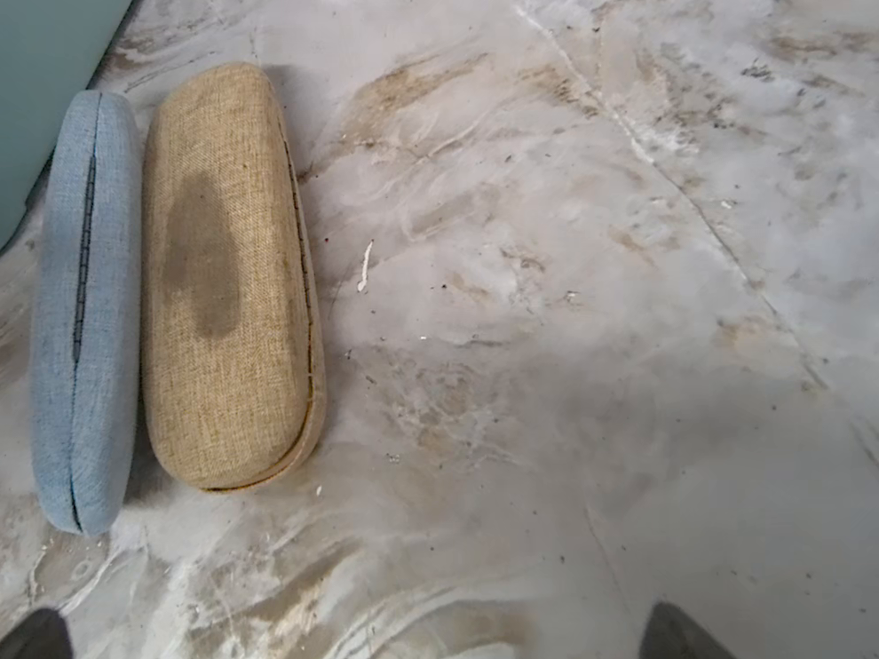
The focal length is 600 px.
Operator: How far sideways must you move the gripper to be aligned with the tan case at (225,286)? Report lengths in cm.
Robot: left by 4.6
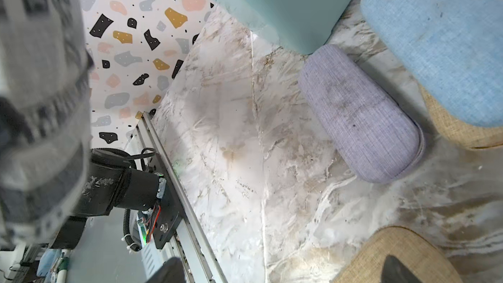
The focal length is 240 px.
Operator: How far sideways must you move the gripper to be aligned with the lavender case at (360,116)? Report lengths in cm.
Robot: right by 6.4
